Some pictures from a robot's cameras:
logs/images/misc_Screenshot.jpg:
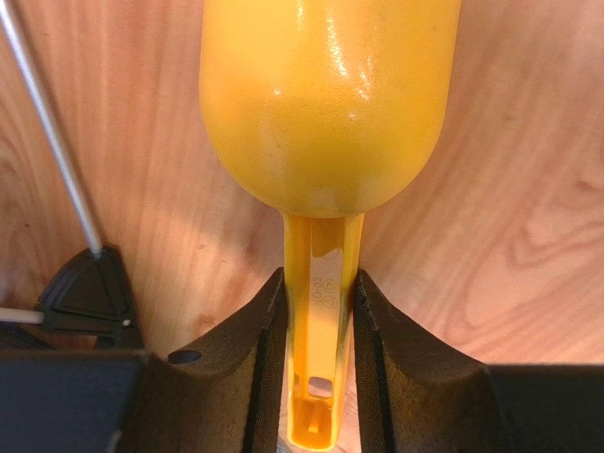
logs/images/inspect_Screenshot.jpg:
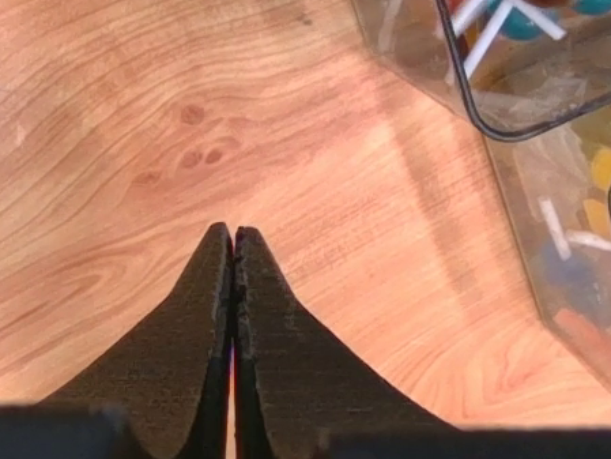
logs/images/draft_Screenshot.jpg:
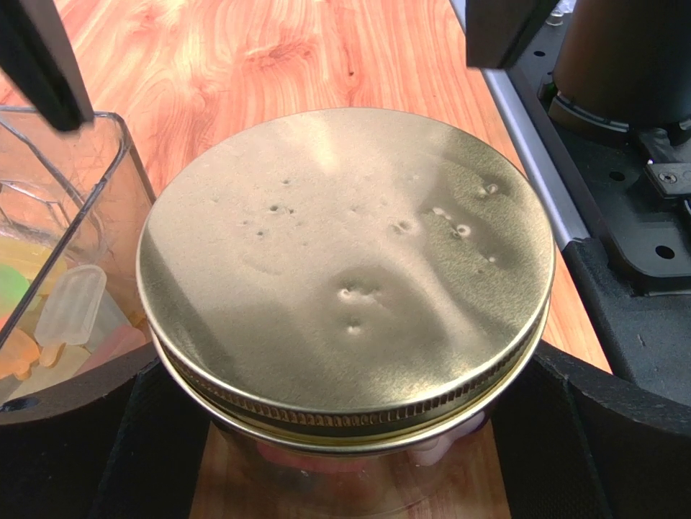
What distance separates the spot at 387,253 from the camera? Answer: 8.6 centimeters.
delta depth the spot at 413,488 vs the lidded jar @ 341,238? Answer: 2.2 centimeters.
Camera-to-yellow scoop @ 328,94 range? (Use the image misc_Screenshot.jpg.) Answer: 8.4 centimeters.
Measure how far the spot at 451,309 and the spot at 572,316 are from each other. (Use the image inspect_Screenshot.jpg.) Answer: 3.1 centimeters.
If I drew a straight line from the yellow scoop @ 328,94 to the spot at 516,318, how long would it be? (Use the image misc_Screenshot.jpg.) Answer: 10.3 centimeters.
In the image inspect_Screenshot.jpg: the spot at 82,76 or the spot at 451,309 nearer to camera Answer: The spot at 82,76.
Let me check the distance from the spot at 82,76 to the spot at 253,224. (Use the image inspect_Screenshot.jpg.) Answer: 5.5 centimeters.
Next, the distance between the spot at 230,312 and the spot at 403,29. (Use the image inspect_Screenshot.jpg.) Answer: 9.7 centimeters.
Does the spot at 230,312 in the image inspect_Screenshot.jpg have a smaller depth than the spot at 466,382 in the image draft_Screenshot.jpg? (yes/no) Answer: No.
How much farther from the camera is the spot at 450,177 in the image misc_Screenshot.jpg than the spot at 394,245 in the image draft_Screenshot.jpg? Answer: 3.2 centimeters.
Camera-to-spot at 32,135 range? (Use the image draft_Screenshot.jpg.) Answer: 12.1 centimeters.
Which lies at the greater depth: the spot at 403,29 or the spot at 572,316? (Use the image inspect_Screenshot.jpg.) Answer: The spot at 572,316.
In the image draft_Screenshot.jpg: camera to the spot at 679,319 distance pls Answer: 15.1 centimeters.
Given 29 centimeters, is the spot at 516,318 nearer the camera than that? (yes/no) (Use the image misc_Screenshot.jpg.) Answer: Yes.
